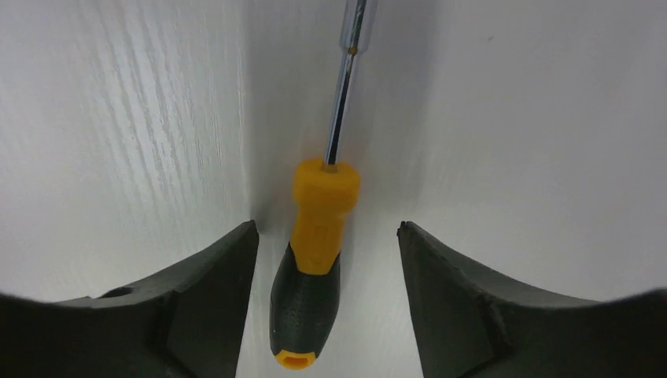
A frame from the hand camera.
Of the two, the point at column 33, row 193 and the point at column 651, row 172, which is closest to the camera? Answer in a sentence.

The nearer one is the point at column 33, row 193.

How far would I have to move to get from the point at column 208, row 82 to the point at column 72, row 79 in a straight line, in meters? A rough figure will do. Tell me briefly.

Approximately 0.05 metres.

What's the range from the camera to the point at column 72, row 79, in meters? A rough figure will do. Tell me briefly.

About 0.12 metres from the camera.

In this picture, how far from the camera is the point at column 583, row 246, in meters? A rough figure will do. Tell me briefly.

Somewhere near 0.20 metres.

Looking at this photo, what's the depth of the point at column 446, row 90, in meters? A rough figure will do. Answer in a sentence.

The point at column 446, row 90 sits about 0.14 metres away.

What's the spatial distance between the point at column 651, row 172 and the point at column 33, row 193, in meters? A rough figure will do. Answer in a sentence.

The distance is about 0.29 metres.

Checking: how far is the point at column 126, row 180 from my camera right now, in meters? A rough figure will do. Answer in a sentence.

It's about 0.14 metres away.

